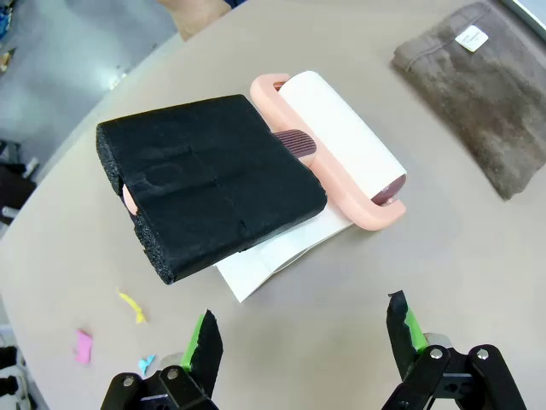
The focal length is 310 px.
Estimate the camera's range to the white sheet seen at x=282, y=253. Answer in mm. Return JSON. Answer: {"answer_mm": 161}
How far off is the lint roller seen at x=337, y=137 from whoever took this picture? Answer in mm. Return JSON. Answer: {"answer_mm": 191}
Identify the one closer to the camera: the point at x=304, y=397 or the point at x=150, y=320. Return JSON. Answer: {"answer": "point at x=304, y=397"}
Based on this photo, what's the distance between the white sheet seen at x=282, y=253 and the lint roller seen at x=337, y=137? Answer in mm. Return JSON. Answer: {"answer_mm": 83}
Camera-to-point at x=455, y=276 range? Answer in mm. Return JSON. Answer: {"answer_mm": 214}
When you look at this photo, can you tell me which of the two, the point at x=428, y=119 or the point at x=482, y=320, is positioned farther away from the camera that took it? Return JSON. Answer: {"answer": "point at x=428, y=119"}
